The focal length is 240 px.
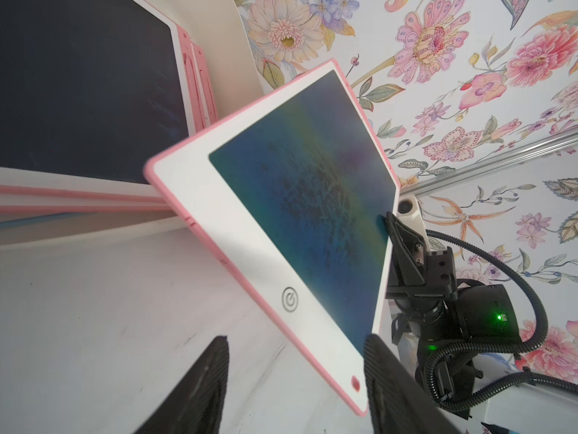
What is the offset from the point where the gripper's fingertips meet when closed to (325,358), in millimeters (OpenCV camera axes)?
(17, 26, 41)

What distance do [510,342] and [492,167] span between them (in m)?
0.69

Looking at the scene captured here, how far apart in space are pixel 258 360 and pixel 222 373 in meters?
0.19

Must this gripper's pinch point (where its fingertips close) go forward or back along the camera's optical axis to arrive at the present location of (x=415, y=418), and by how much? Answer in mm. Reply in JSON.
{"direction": "back", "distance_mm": 38}

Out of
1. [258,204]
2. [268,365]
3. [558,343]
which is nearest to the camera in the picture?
[258,204]

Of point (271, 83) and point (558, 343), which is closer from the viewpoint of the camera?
point (271, 83)

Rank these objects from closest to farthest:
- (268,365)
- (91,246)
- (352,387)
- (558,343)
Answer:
(352,387) → (91,246) → (268,365) → (558,343)

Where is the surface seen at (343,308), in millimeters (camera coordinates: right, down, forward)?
(36, 56, 159)

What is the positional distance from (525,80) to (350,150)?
0.60 meters

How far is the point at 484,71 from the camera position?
49.9 centimetres

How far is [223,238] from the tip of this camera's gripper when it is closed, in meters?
0.05

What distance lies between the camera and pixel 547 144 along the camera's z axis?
0.67 meters

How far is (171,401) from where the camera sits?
6.6 centimetres

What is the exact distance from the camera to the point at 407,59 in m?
0.47

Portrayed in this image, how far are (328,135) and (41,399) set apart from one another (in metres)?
0.24

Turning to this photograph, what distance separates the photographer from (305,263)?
0.467 ft

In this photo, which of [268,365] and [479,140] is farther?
[479,140]

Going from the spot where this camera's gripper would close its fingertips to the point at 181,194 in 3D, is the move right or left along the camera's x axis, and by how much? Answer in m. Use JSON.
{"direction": "left", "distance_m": 0.046}

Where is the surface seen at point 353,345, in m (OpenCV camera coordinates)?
(0.042, 0.078, 0.158)

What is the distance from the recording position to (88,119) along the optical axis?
165 mm

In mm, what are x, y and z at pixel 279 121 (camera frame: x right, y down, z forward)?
(-6, -57, 155)

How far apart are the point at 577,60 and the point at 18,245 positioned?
899 mm

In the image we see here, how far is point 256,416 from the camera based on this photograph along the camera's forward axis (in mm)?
241

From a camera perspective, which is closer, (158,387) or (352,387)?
(352,387)

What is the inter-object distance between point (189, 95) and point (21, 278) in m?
0.18

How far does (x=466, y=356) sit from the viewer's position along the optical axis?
278 mm

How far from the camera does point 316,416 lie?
1.026 feet
